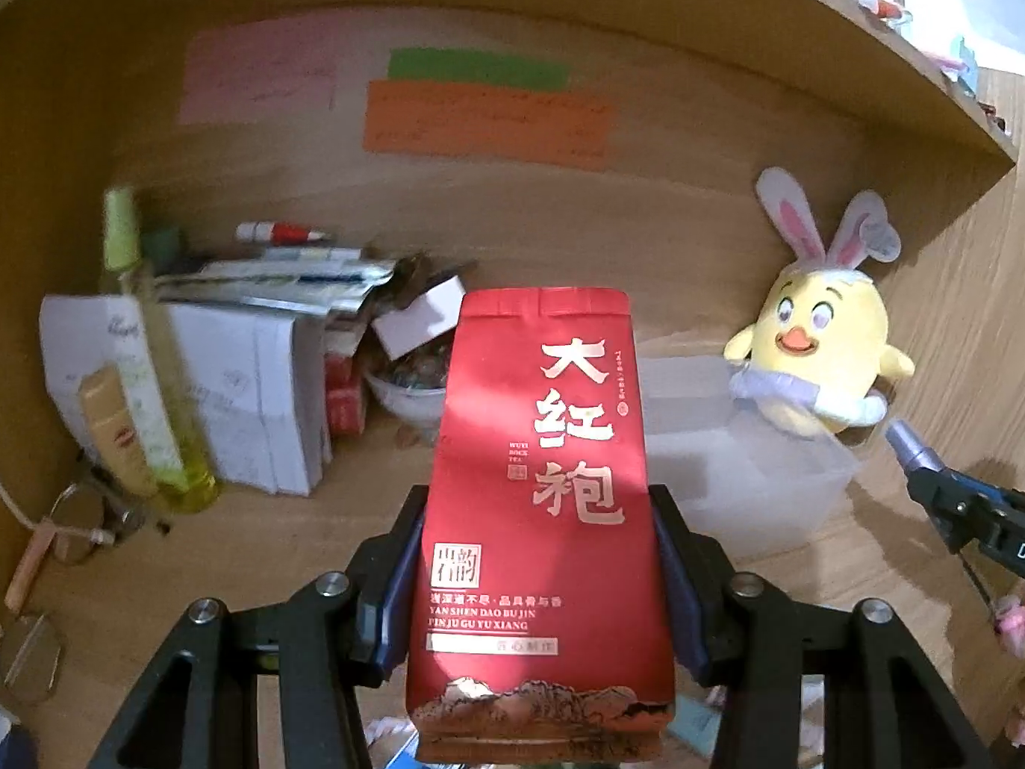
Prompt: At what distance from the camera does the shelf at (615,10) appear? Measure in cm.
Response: Measured from the camera, the shelf at (615,10) is 25.3 cm away.

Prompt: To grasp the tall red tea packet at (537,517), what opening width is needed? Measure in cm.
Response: The tall red tea packet at (537,517) is approximately 5.2 cm in width.

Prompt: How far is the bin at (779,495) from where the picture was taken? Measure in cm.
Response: The bin at (779,495) lies at roughly 24.7 cm from the camera.

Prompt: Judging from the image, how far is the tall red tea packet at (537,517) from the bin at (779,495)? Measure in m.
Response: Straight-line distance, the tall red tea packet at (537,517) to the bin at (779,495): 0.212 m.

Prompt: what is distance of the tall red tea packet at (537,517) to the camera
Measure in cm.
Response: From where the picture was taken, the tall red tea packet at (537,517) is about 9.9 cm away.

